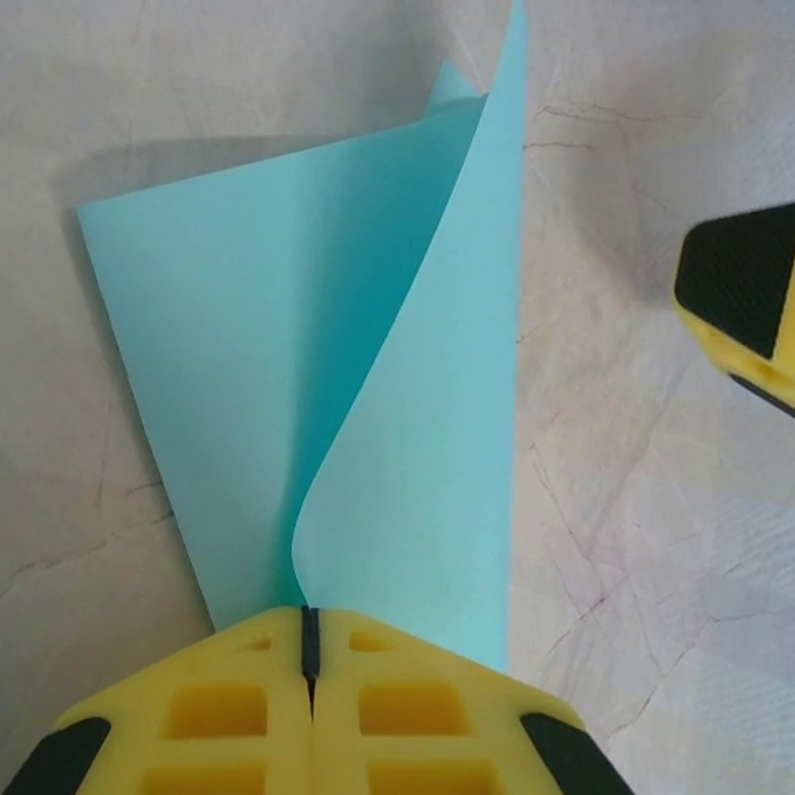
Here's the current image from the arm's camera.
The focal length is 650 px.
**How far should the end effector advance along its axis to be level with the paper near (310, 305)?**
15 millimetres.

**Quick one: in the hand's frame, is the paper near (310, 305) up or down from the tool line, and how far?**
Up by 46 millimetres.

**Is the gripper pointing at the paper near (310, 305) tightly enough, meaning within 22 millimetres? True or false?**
False.

